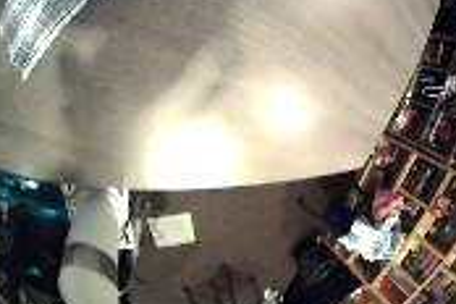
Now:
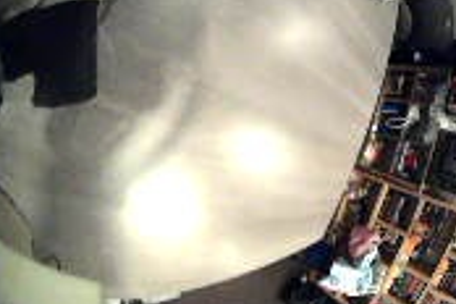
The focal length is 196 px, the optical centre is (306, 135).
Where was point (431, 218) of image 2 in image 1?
[455, 195]
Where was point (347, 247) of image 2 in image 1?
[370, 207]
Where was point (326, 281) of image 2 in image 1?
[344, 239]
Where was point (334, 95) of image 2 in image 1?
[394, 6]
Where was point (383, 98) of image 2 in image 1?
[422, 66]
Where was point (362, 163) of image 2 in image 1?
[393, 129]
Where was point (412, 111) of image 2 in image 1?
[450, 82]
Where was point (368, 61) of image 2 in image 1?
out of view
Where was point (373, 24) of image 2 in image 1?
out of view
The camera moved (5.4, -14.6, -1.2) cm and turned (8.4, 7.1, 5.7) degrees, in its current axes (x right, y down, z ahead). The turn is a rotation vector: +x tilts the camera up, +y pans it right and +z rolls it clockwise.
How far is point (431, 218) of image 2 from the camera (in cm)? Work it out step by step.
Match in image 1: (455, 195)
Lens distortion: too large to triangulate
Depth ≈ 158.1 cm
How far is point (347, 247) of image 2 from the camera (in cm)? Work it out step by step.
Match in image 1: (370, 207)
Lens distortion: too large to triangulate
Depth ≈ 131.6 cm
